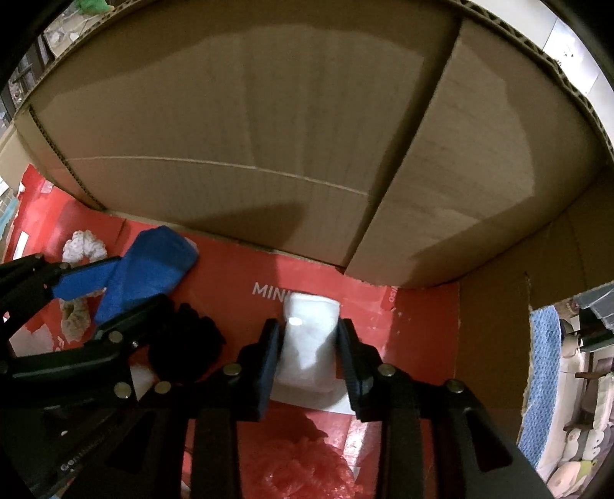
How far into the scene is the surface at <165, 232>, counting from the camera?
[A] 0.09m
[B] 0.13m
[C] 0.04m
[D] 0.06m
B
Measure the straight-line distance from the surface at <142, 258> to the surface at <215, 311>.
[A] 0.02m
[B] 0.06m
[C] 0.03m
B
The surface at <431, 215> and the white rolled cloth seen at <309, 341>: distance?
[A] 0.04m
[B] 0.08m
B
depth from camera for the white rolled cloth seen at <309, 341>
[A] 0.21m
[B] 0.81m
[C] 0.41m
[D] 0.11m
D
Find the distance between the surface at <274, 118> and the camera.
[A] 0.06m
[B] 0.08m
A
